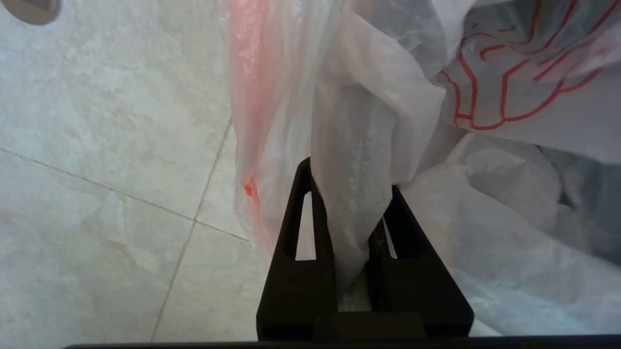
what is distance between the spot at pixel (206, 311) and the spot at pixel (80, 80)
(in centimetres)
Looks like 33.9 centimeters.
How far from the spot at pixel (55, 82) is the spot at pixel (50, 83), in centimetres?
I get 0.5 centimeters.
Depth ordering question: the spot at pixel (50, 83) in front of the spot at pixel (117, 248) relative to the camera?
Yes.
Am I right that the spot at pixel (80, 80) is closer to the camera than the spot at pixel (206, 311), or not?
Yes.
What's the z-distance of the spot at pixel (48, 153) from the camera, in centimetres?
Its depth is about 36.9 centimeters.
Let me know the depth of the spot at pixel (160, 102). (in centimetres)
34.7 centimeters or so.
